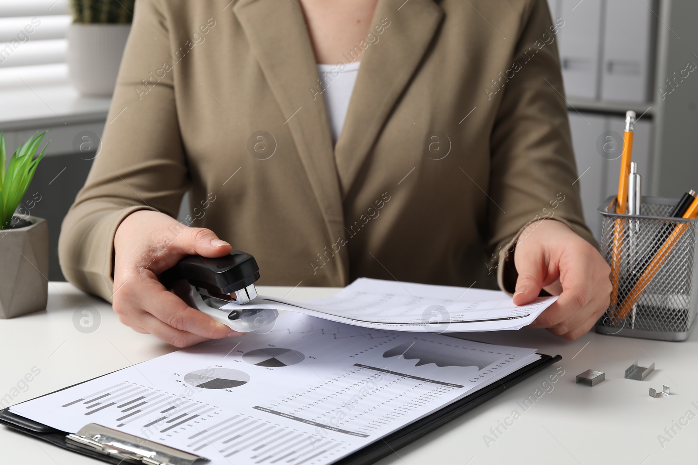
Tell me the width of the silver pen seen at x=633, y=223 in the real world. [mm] 8 millimetres
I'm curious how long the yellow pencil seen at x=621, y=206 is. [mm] 168 millimetres
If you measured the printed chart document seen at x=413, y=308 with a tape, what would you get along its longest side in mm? 258 millimetres
